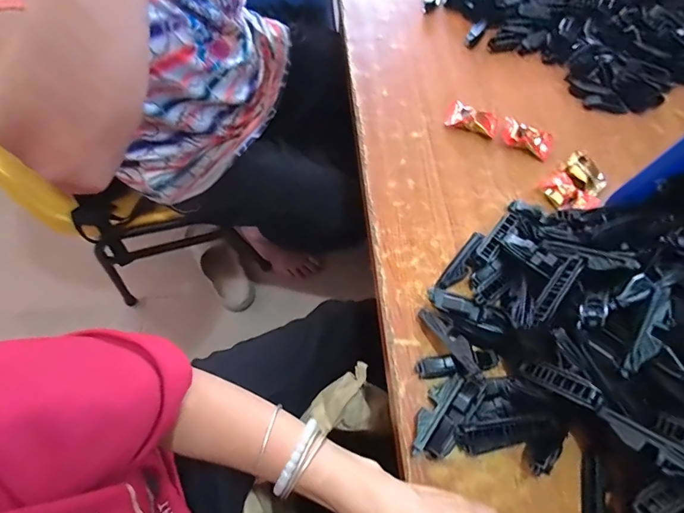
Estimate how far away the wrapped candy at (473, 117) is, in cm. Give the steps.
Opposite edges: (447, 112), (497, 127)
Real size ≈ 6.6 cm
Apparent size = sqrt((497 - 447)^2 + (127 - 112)^2) = 52 px
Focal length ≈ 390 px
Depth = focal length * real size / apparent size = 390 * 6.6 / 52 = 49.5 cm
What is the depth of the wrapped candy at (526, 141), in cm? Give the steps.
Opposite edges: (502, 127), (551, 149)
Real size ≈ 6.6 cm
Apparent size = sqrt((551 - 502)^2 + (149 - 127)^2) = 54 px
Depth = focal length * real size / apparent size = 390 * 6.6 / 54 = 47.7 cm
